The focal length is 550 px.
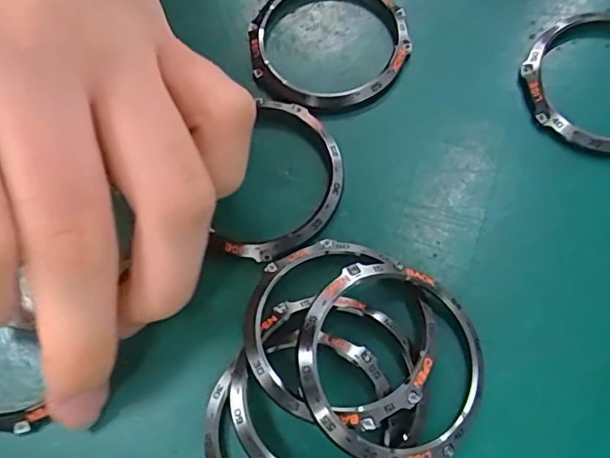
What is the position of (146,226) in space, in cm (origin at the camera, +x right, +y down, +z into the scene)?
(-3.3, -0.1, 11.7)

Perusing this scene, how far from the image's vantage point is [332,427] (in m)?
0.118

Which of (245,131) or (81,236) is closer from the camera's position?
(81,236)

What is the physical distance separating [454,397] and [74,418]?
0.092 metres

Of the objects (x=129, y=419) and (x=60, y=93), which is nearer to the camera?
(x=60, y=93)

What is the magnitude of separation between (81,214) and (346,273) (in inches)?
2.36

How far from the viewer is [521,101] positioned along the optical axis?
0.536 feet

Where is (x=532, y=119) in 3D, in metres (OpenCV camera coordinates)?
(0.067, -0.032, 0.160)

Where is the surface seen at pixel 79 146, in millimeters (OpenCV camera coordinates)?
(-44, -16, 111)

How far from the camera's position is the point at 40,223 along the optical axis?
10.8 cm

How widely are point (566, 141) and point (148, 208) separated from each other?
0.381 ft

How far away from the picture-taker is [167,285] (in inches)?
4.85

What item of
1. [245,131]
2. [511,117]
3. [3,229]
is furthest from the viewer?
[511,117]

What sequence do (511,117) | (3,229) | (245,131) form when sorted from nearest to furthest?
1. (3,229)
2. (245,131)
3. (511,117)

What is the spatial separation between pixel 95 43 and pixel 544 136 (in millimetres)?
121

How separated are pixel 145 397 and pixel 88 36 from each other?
0.278 ft

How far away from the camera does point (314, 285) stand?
0.138 m

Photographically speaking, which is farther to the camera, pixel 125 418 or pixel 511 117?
pixel 511 117

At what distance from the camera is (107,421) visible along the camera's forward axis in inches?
5.48

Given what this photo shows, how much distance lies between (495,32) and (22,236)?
5.70 inches

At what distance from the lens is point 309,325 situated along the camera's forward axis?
126 mm

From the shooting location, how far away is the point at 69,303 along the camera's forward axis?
0.113m

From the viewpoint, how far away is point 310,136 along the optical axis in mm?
160
